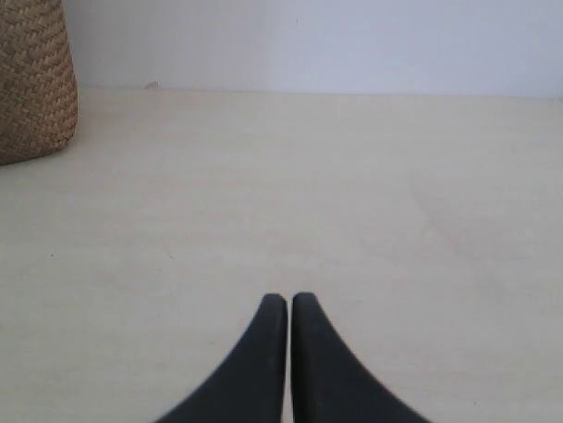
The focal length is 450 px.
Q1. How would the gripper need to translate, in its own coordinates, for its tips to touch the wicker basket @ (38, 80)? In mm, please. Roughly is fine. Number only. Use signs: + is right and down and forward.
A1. [-239, -28, +353]

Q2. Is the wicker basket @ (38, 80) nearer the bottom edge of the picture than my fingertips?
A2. no

